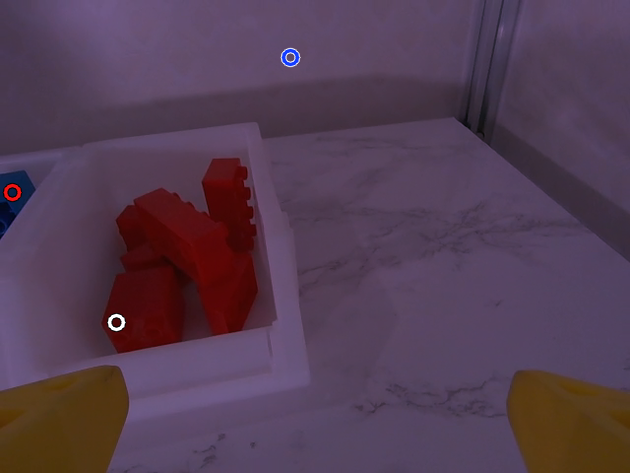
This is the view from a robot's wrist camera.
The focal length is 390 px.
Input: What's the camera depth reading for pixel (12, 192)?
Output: 8.7 inches.
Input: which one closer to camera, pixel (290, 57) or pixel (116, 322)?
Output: Pixel (116, 322).
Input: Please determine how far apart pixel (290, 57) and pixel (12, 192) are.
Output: 12.1 inches.
